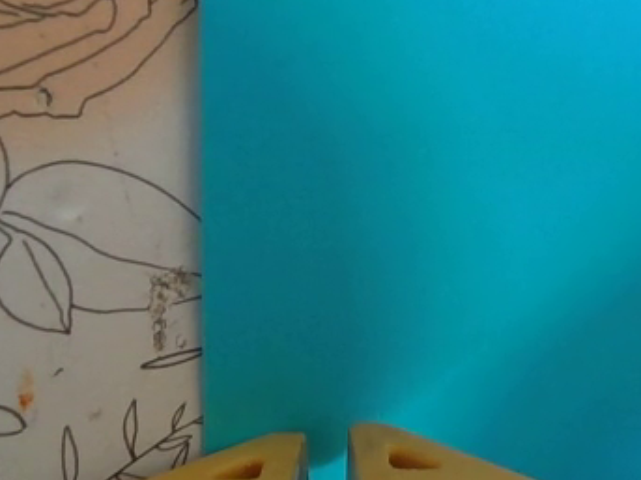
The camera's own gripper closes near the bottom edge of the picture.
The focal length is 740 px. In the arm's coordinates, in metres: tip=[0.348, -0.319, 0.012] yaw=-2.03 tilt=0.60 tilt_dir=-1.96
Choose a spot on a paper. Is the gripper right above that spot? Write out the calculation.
Paper: pixel (468, 208)
Spot straight below the gripper: (318, 456)
Gap right in the image ~ 0.023 m
Gap up in the image ~ 0.030 m
Image right, in the arm's axes = (cos(yaw), sin(yaw)) = (cos(-2.03), sin(-2.03)) = (-0.443, -0.896)
Image up, in the arm's axes = (-sin(yaw), cos(yaw)) = (0.896, -0.443)
Move = gap right * image right + gap up * image up = 0.023 * (-0.443, -0.896) + 0.030 * (0.896, -0.443) = (0.017, -0.034) m
Target = tip + move = (0.348, -0.319) + (0.017, -0.034) = (0.365, -0.353) m
Distance to move = sqrt(0.017**2 + (-0.034)**2) = 0.038 m
Lined up (within 0.02 m)? 0.038 >= 0.02, so no
